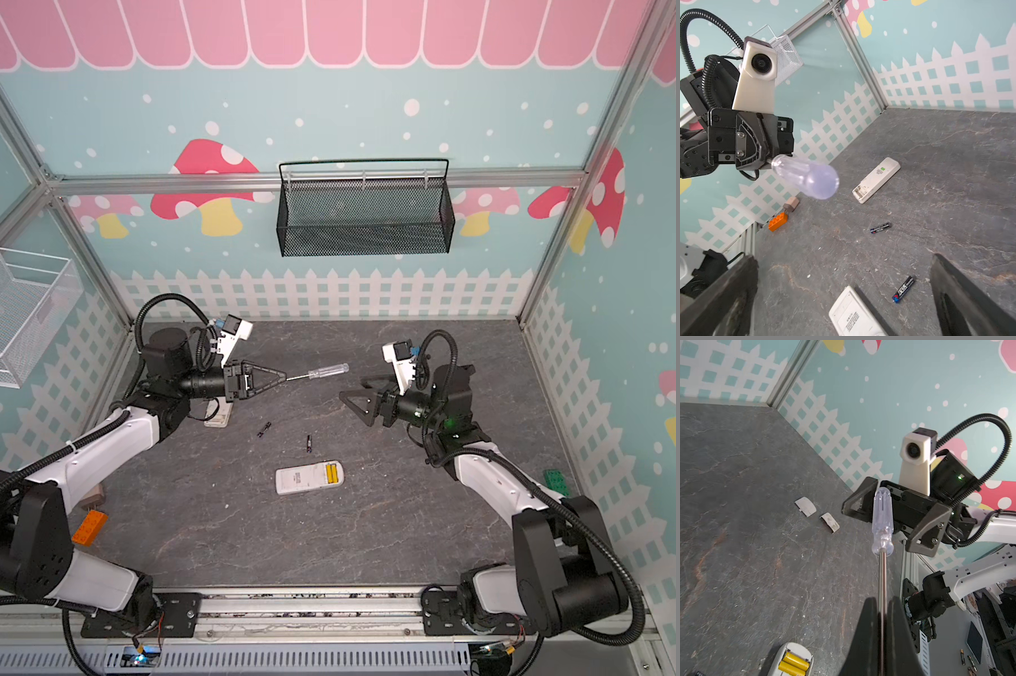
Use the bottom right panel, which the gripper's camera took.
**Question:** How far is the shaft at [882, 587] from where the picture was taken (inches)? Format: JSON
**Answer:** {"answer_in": 3.6}

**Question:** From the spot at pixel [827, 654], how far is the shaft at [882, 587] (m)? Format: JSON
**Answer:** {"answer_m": 0.336}

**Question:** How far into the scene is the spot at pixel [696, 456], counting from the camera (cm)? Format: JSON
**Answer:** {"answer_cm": 41.8}

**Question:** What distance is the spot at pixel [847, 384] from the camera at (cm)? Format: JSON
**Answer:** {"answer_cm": 65.3}

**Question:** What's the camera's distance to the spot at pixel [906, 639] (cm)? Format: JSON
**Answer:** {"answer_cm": 6.5}

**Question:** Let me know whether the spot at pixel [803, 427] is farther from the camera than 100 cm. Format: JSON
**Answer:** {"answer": false}

